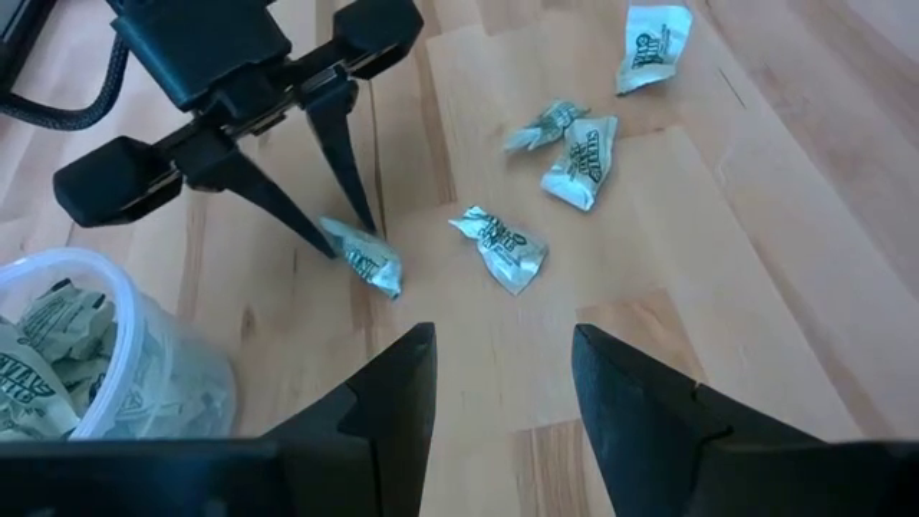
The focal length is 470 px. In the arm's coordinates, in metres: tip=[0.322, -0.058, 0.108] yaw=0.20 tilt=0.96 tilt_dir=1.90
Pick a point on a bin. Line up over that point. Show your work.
Bin: at (99, 352)
Spot straight below the gripper: (536, 445)
Error right in the image ≈ -0.168 m
Error up in the image ≈ 0.029 m
Image right, in the arm's axes = (cos(yaw), sin(yaw)) = (cos(0.20), sin(0.20)) = (0.980, 0.199)
Image up, in the arm's axes = (-sin(yaw), cos(yaw)) = (-0.199, 0.980)
Move = error right × image right + error up × image up = -0.168 × (0.980, 0.199) + 0.029 × (-0.199, 0.980) = (-0.170, -0.005) m
Target = tip + move = (0.322, -0.058) + (-0.170, -0.005) = (0.152, -0.063) m
Distance to move = √((-0.170)² + (-0.005)²) = 0.170 m
Lined up before the move (within 0.02 m)? 0.170 ≥ 0.02, so no
